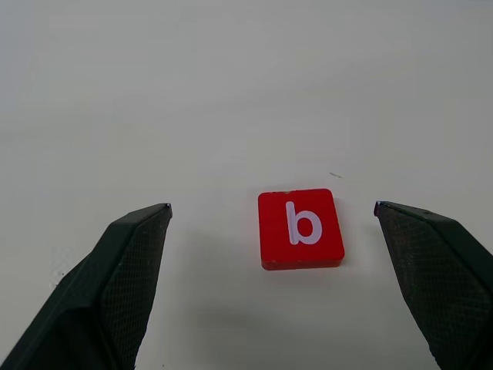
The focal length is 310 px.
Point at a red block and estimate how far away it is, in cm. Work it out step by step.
Location: (300, 231)
Opposite edges: (259, 232), (338, 226)
Span in pixels = √((338 − 259)² + (232 − 226)²) = 79 px
Real span ≈ 3.1 cm
Depth = focal length × real span ÷ span in pixels = 310 × 3.1 ÷ 79 = 12.2 cm
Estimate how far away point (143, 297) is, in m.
0.076
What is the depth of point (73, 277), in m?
0.061
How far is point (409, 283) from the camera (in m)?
0.082
